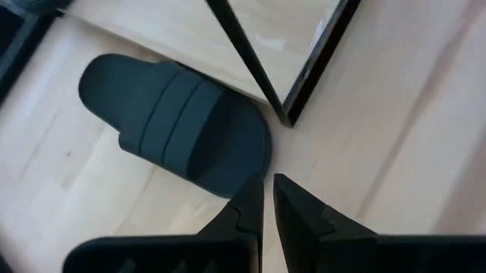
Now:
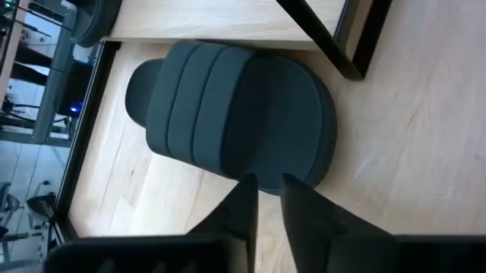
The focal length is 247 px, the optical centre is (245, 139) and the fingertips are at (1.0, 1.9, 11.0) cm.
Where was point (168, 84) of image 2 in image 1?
[148, 97]
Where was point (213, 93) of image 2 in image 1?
[189, 116]
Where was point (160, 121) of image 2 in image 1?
[137, 127]
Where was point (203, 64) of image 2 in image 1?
[185, 92]
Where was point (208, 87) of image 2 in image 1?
[185, 112]
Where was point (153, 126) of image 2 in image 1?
[128, 128]
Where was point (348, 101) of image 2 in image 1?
[280, 139]
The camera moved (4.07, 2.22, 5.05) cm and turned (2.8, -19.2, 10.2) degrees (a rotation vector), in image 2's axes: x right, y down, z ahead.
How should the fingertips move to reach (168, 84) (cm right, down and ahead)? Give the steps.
In image 1: (148, 97)
Lens distortion: small
Corrected for the turn = (148, 97) rotated by (-2.8, 19.2, -10.2) degrees = (231, 121)
Disparity in x = 231 - 168 = 63 px
Pixels from centre = 231 - 245 = -14 px
Depth = (focal length * move right - pixels from centre * move ahead) / disparity = (247 * 4.07 - (-14) * 5.05) / 63 = (1005.29 - (-70.7)) / 63 = 1075.99 / 63 = 17.1 cm
Right of the camera = (x - centre x) * depth / focal length = (168 - 245) * 17.1 / 247 = -5.3 cm
Down from the camera = (y - centre y) * depth / focal length = (84 - 139) * 17.1 / 247 = -3.8 cm
Offset = (right, down, depth) - fingertips = (-5.3, -3.8, 17.1) - (1.0, 1.9, 11.0) = (-6.3, -5.7, 6.1) cm
Between the fingers? no
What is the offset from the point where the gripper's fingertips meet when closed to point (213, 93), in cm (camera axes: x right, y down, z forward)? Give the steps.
In image 1: (189, 116)
Lens distortion: small
Corrected for the turn = (189, 116) rotated by (-2.8, 19.2, -10.2) degrees = (270, 131)
Disparity in x = 270 - 213 = 57 px
Pixels from centre = 270 - 245 = 25 px
Depth = (focal length * move right - pixels from centre * move ahead) / disparity = (247 * 4.07 - 25 * 5.05) / 57 = (1005.29 - 126.25) / 57 = 879.04 / 57 = 15.4 cm
Right of the camera = (x - centre x) * depth / focal length = (213 - 245) * 15.4 / 247 = -2.0 cm
Down from the camera = (y - centre y) * depth / focal length = (93 - 139) * 15.4 / 247 = -2.9 cm
Offset = (right, down, depth) - fingertips = (-2.0, -2.9, 15.4) - (1.0, 1.9, 11.0) = (-3.0, -4.8, 4.4) cm
Between the fingers? no
